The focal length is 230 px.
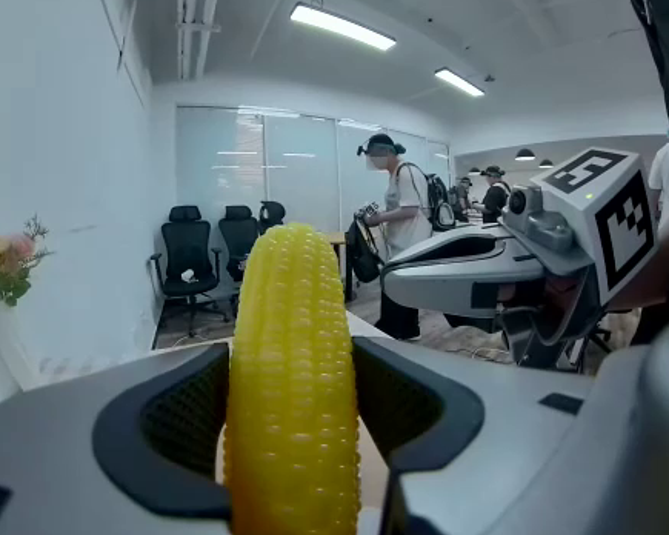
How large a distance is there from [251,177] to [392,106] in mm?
2874

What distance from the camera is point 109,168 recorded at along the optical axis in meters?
0.80

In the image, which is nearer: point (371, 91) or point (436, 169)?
point (371, 91)

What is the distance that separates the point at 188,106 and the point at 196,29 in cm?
101.3

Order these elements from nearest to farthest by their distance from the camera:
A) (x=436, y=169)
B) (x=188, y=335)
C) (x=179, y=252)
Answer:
(x=188, y=335), (x=179, y=252), (x=436, y=169)

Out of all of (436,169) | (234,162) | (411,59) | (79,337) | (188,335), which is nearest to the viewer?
(79,337)

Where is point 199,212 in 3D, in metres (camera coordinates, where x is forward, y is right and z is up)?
(2.150, -1.436, 0.564)

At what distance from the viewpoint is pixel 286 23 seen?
1.82 metres

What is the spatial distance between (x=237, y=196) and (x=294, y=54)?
216.0cm

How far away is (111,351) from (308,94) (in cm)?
345.5

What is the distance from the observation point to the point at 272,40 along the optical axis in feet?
6.81

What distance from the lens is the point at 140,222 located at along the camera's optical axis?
145.3 cm

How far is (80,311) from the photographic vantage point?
0.54m

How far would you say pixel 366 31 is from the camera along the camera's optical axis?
5.268 ft

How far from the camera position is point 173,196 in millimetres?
2024

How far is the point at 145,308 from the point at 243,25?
332.6cm

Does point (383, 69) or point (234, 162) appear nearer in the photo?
point (234, 162)

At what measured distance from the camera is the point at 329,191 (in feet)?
10.47

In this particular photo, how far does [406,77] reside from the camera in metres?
3.35

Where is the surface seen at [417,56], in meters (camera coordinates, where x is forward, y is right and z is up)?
(2.789, 1.506, 3.232)

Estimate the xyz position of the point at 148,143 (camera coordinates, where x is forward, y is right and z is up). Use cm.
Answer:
(162.0, -181.9, 120.9)

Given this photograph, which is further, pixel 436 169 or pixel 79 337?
pixel 436 169

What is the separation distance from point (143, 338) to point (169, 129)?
2.15 m
